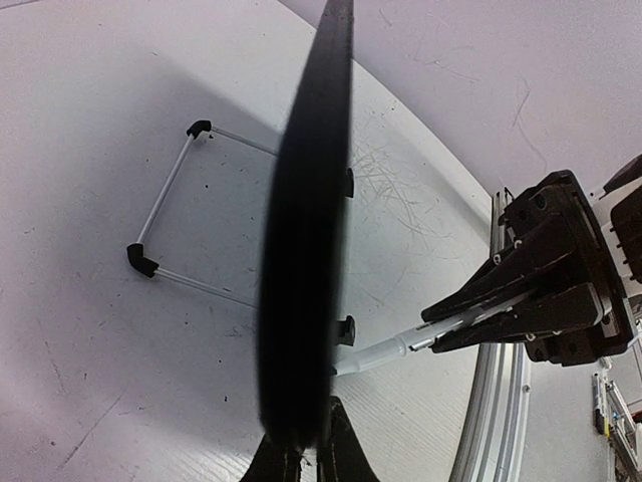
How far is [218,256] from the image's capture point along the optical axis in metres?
0.25

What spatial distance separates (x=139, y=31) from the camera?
0.34 m

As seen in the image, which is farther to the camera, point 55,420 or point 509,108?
point 509,108

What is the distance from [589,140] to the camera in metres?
0.52

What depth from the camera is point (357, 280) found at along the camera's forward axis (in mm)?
316

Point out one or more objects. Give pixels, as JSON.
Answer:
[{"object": "dark band", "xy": [306, 202]}]

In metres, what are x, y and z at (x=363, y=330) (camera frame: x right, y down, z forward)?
(0.044, 0.083, 0.286)

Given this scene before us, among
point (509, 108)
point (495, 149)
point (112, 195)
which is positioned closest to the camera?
point (112, 195)

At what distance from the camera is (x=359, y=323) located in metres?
0.29

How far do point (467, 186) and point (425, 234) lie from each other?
0.26 metres

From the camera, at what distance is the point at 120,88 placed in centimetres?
27.9

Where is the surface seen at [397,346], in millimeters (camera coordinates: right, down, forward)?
(34, 45, 130)

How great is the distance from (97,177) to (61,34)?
0.737ft

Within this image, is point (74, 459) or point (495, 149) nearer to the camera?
point (74, 459)

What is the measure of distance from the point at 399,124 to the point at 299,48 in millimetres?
224

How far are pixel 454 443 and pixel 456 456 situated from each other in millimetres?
14

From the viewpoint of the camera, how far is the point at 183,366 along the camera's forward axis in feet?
0.63

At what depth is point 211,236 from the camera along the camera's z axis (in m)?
0.26
